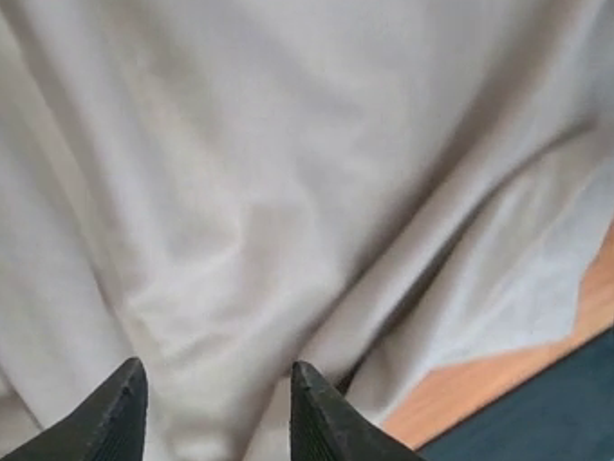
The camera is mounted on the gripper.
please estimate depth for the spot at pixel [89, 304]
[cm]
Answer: 23.0 cm
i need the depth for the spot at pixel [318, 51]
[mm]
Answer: 235 mm
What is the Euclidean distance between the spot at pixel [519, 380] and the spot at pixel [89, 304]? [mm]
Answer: 243 mm
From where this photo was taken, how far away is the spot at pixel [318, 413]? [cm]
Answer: 11.0 cm
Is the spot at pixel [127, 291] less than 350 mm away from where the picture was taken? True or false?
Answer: true
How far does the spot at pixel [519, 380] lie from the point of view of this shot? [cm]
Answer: 38.0 cm
